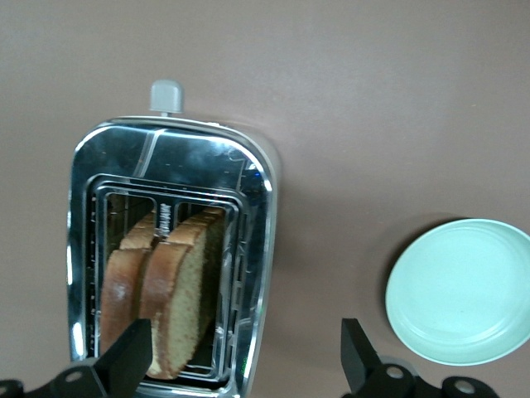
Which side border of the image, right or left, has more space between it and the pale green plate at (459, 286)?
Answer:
Left
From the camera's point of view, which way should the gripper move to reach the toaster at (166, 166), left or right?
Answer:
Left
